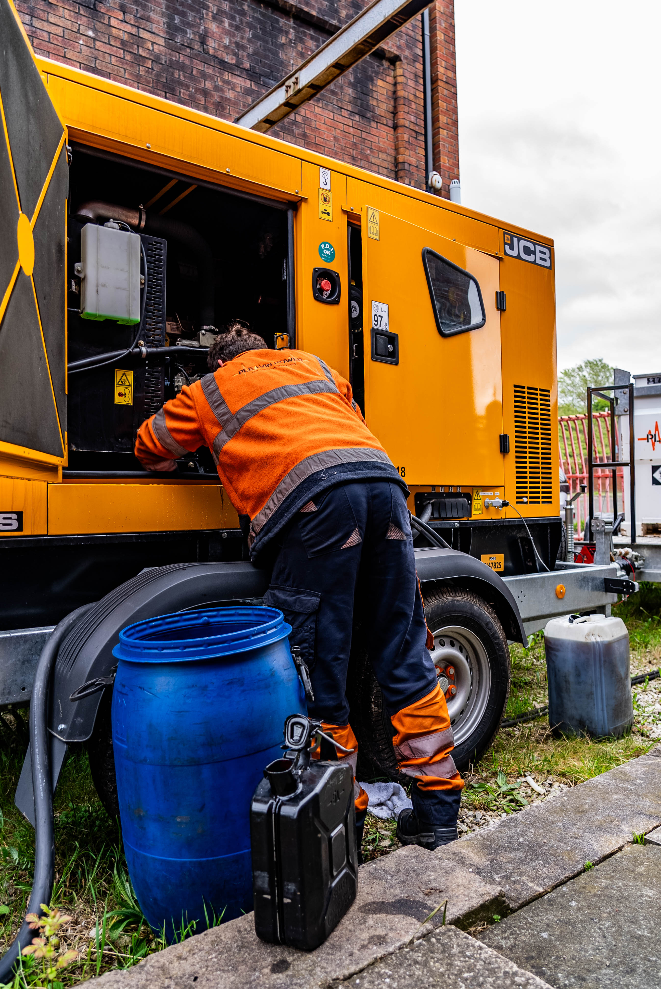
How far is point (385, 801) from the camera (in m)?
2.777
